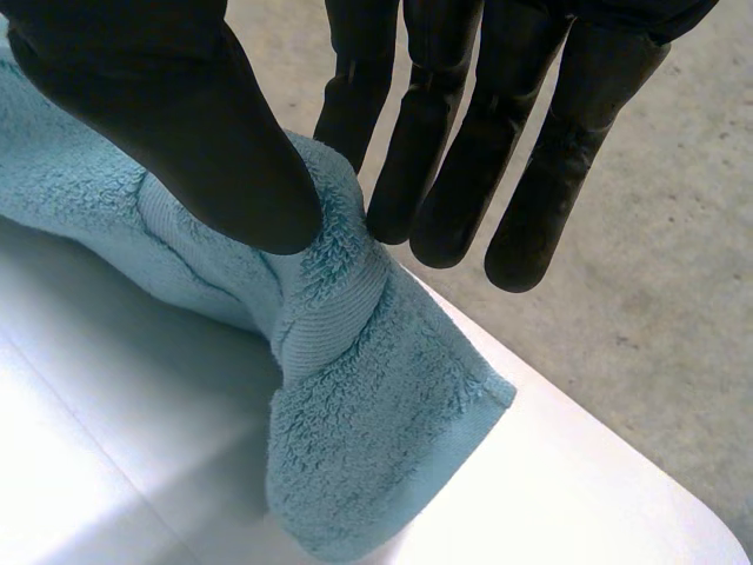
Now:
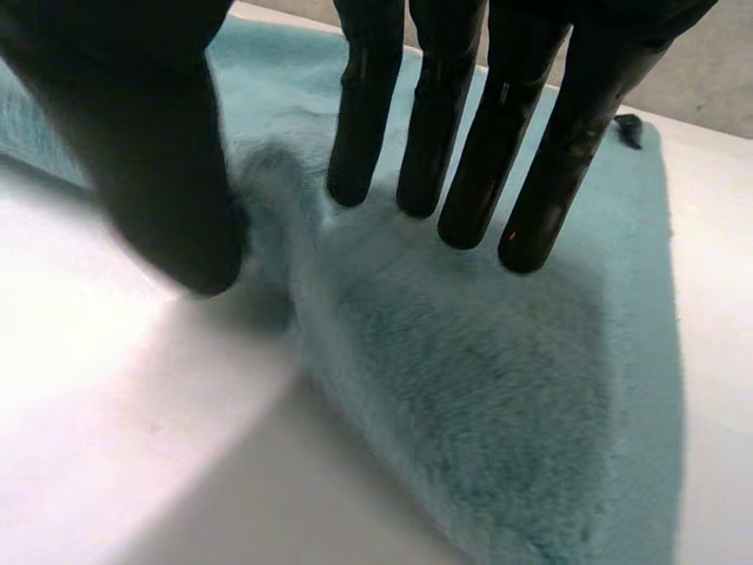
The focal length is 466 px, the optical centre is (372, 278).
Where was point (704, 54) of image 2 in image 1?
[581, 343]
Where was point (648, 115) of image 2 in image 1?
[532, 373]
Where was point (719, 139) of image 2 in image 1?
[576, 415]
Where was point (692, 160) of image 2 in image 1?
[549, 438]
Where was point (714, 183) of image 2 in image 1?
[558, 468]
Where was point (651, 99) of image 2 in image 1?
[538, 359]
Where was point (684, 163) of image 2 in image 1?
[542, 439]
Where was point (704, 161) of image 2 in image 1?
[558, 441]
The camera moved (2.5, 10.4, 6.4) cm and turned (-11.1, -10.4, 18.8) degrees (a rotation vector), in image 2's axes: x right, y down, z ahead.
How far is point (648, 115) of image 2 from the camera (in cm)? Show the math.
Match in image 1: (532, 373)
Lens distortion: small
Corrected for the turn = (532, 373) rotated by (11.1, 10.4, -18.8) degrees = (640, 212)
Parallax in y = 212 - 115 = 97 px
Pixels from centre = 212 - 278 = -66 px
Depth = (focal length * move down - pixels from centre * move ahead) / parallax = (466 * 10.4 - (-66) * 6.4) / 97 = (4846.4 - (-422.4)) / 97 = 5268.8 / 97 = 54.3 cm
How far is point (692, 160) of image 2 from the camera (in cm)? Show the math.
Match in image 1: (549, 438)
Lens distortion: small
Corrected for the turn = (549, 438) rotated by (11.1, 10.4, -18.8) degrees = (676, 272)
Parallax in y = 272 - 160 = 112 px
Pixels from centre = 272 - 278 = -6 px
Depth = (focal length * move down - pixels from centre * move ahead) / parallax = (466 * 10.4 - (-6) * 6.4) / 112 = (4846.4 - (-38.4)) / 112 = 4884.8 / 112 = 43.6 cm
